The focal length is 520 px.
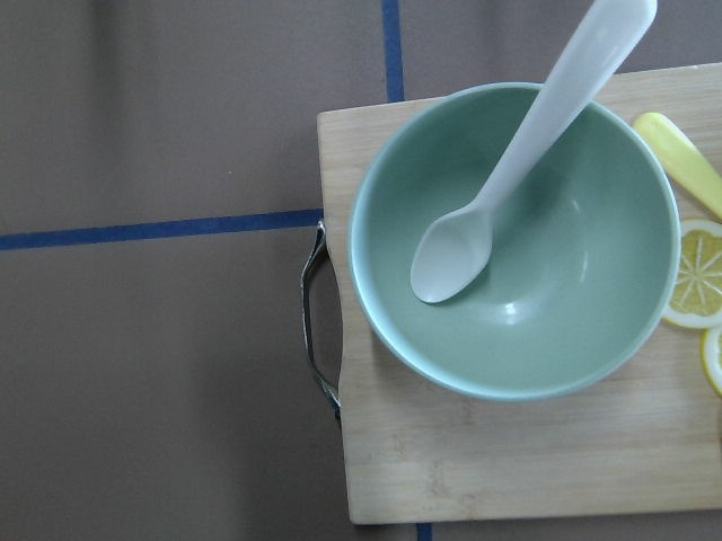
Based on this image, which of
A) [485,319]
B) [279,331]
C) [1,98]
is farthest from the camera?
[1,98]

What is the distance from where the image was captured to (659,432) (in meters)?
0.280

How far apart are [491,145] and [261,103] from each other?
0.492 feet

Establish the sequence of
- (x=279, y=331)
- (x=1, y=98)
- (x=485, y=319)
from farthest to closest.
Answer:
(x=1, y=98)
(x=279, y=331)
(x=485, y=319)

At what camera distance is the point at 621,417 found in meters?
0.282

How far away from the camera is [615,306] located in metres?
0.231

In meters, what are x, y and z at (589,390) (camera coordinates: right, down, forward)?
(0.124, 0.067, 0.285)

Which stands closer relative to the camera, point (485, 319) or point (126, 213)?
point (485, 319)

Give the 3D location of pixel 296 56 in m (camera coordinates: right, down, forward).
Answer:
(-0.041, -0.132, 0.326)

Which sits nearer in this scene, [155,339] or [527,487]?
[527,487]

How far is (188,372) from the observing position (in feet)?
1.065

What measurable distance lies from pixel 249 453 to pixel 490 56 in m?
0.281

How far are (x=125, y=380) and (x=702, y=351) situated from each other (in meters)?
0.336

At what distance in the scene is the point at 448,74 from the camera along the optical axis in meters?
0.316

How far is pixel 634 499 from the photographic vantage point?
280 mm

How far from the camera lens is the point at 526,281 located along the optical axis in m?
0.270

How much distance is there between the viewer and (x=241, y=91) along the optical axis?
32.8 cm

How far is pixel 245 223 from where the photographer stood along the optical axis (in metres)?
0.325

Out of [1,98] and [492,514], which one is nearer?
[492,514]

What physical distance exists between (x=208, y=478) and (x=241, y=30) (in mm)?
281

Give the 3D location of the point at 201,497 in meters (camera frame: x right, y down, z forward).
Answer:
(-0.099, 0.141, 0.321)

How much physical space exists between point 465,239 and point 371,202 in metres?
0.052

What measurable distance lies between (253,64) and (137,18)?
0.085 metres
